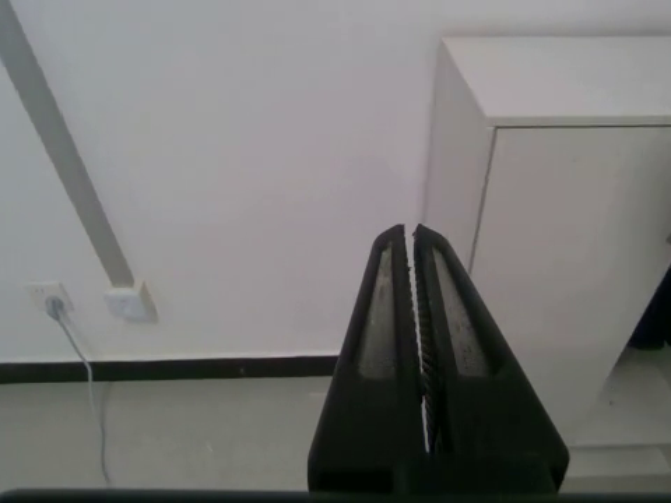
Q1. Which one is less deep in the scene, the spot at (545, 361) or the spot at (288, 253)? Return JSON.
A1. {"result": "spot at (545, 361)"}

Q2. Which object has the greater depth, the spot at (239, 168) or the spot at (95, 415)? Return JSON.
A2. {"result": "spot at (95, 415)"}

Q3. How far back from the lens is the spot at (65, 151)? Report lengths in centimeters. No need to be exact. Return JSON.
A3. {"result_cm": 67}

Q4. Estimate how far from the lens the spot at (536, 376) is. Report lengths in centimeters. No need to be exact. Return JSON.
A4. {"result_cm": 60}

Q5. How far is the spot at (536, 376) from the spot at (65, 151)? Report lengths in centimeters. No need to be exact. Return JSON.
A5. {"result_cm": 72}

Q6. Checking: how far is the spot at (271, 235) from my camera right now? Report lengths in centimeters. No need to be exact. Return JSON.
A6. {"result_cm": 77}

